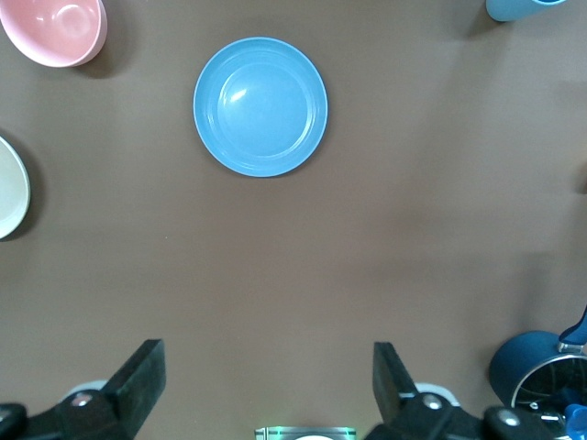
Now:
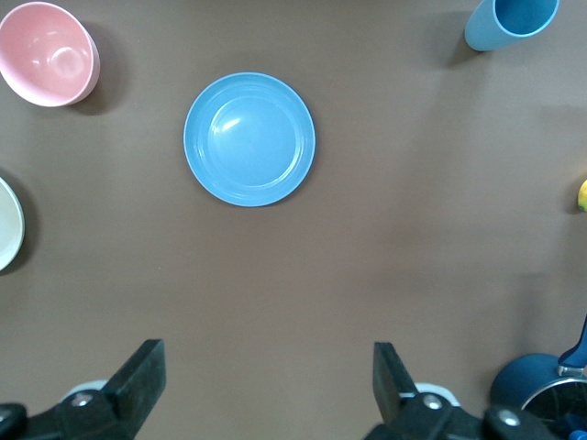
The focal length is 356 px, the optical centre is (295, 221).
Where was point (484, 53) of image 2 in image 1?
[505, 24]
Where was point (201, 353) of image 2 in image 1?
[206, 322]
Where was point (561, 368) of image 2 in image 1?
[561, 345]
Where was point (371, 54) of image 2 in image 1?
[387, 22]
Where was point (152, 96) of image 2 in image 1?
[161, 60]
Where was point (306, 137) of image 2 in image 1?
[318, 107]
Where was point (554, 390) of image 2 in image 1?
[552, 366]
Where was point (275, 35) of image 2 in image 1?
out of view
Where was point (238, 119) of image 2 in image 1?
[250, 87]
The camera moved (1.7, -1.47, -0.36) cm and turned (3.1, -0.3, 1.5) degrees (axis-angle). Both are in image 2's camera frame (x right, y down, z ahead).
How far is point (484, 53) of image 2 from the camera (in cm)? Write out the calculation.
Same point in image 1: (505, 24)
Lens distortion: small
With the camera's turn undone = (505, 24) rotated by (-3.1, 0.3, -1.5) degrees = (497, 43)
Shift in x = 497 - 484 = 13 px
Pixels from centre = 497 - 295 = 202 px
Depth = (focal length × move right - pixels from centre × move ahead) / shift = (356 × 1.7 - 202 × (-0.36)) / 13 = (605.2 - (-72.72)) / 13 = 677.92 / 13 = 52.1 cm
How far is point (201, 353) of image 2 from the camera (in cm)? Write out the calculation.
Same point in image 1: (206, 322)
Lens distortion: small
With the camera's turn undone = (206, 322) rotated by (-3.1, 0.3, -1.5) degrees = (209, 345)
Shift in x = 209 - 201 = 8 px, too small to triangulate
Estimated depth ≈ 62.7 cm
